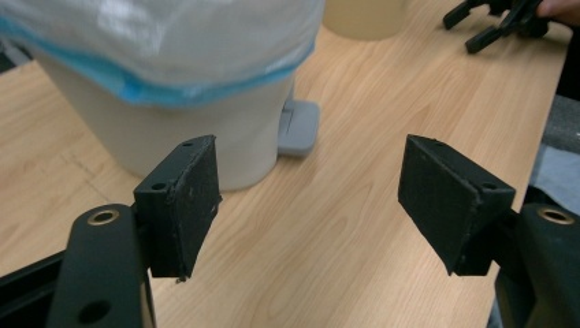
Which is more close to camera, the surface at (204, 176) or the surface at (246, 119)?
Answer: The surface at (204, 176) is in front.
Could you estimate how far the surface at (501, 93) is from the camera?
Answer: I'd say 0.378 m.
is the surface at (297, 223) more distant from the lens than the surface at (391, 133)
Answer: no
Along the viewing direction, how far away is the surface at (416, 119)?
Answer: 0.345 m, roughly.
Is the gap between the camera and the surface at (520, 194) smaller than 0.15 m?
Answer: no
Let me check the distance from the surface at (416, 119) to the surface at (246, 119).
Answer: 0.221 m
